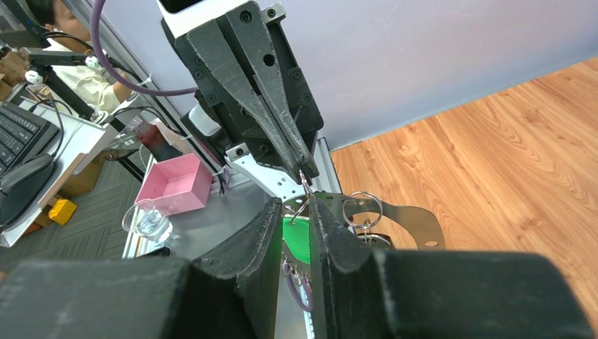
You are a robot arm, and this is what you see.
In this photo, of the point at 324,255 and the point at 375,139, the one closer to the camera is the point at 324,255.
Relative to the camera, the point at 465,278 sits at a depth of 1.3 inches.
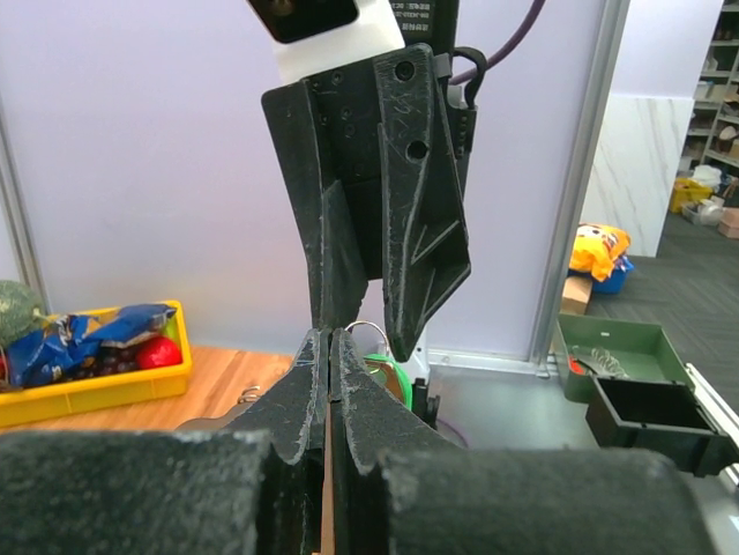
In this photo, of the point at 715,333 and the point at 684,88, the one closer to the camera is the point at 715,333.
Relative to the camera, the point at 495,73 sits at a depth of 30.4 inches.
